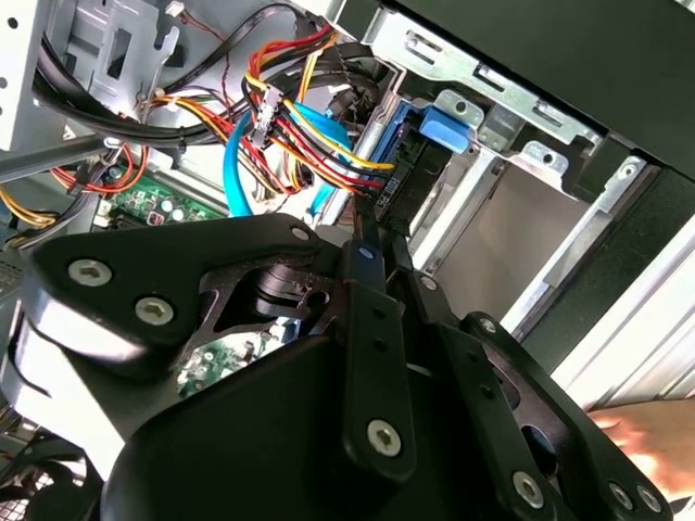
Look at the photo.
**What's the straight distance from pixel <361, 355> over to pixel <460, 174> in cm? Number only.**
10.6

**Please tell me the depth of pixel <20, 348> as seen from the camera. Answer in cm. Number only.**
6.9

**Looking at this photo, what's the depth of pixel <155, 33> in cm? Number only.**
23.1

